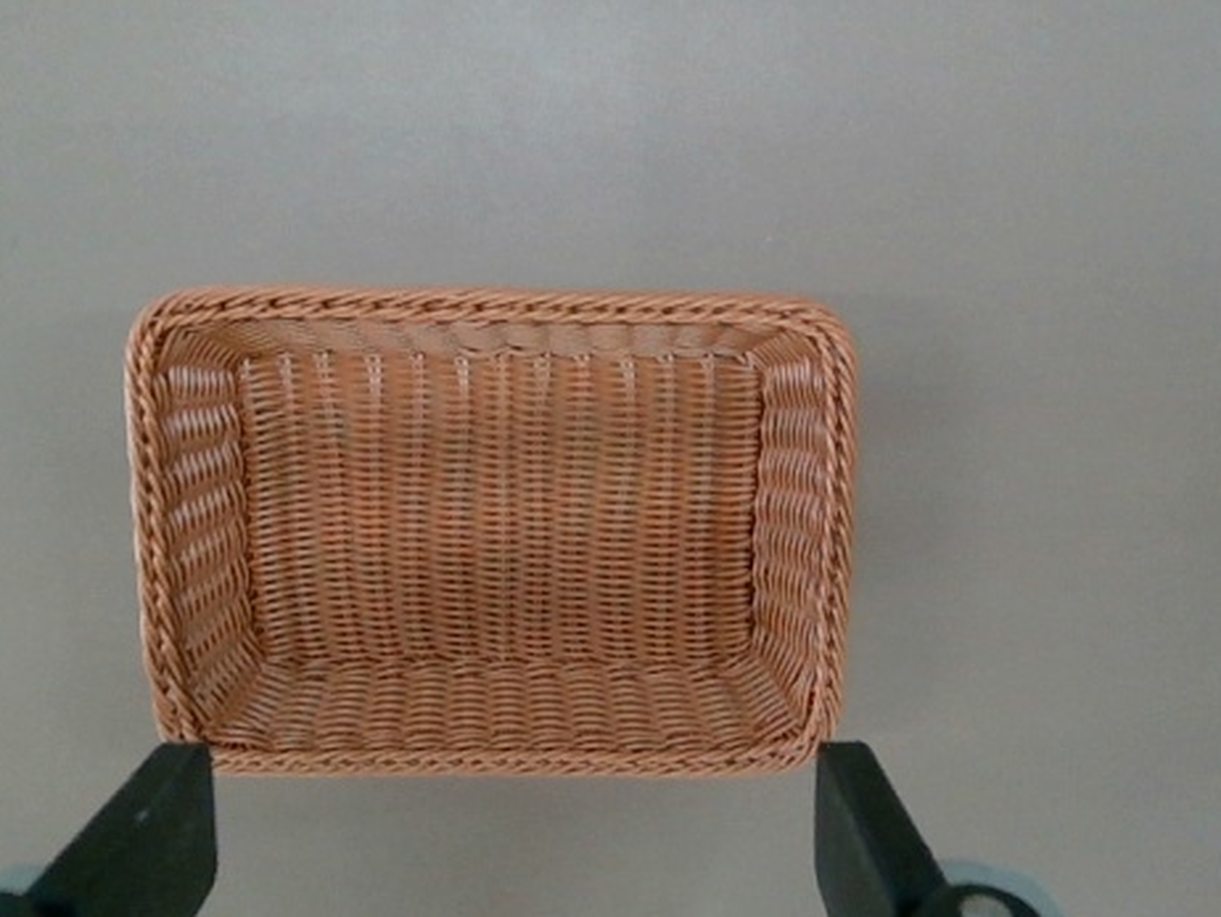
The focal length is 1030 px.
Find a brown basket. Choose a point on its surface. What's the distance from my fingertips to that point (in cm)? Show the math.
Where the fingertips would meet: at (517, 766), depth ~ 16.4 cm
Brown basket: at (463, 532), depth ~ 55.3 cm
Ahead = object depth - fingertip depth = 55.3 - 16.4 = 38.9 cm
Right of the fingertips ~ -5.3 cm
Down from the fingertips ~ 2.1 cm
Distance = sqrt(ahead**2 + right**2 + down**2) = sqrt(38.9**2 + (-5.3)**2 + 2.1**2) = 39.3 cm
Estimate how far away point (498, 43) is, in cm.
51.0
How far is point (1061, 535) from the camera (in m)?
0.563
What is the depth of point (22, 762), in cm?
57.1
